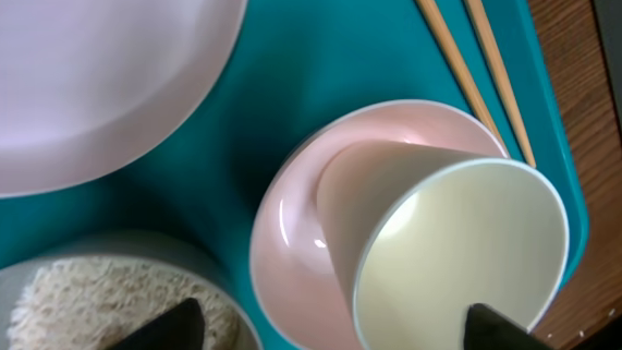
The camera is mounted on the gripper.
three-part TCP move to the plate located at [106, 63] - left: 8.8 centimeters, up: 5.7 centimeters and forward: 7.3 centimeters
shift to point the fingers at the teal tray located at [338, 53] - right: 0.2 centimeters and up: 5.8 centimeters
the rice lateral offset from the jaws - left: 10.7 centimeters
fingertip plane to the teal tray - 10.3 centimeters
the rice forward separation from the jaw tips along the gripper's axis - 4.8 centimeters
